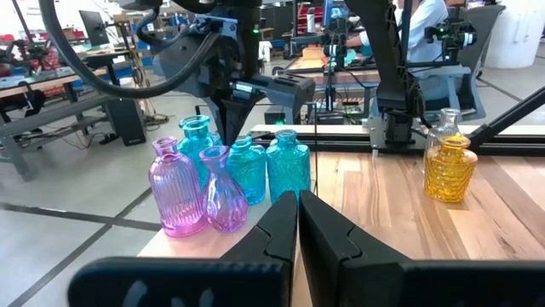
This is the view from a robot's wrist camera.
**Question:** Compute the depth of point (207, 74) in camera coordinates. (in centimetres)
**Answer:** 25.9 centimetres.

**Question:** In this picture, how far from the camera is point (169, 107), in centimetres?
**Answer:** 483.4 centimetres.

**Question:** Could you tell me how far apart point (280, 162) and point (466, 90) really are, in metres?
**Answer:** 1.724 metres.

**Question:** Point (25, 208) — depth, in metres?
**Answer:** 2.245 metres.

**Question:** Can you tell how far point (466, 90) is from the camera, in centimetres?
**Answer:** 162.5 centimetres.

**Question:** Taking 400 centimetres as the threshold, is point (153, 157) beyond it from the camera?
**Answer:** No.

